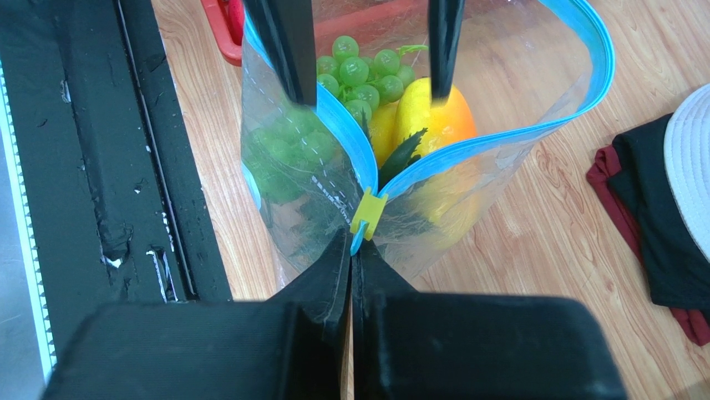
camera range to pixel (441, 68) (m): 0.096
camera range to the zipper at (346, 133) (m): 0.132
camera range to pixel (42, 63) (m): 0.370
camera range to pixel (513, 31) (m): 0.432
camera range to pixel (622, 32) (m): 0.445
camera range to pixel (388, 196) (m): 0.117
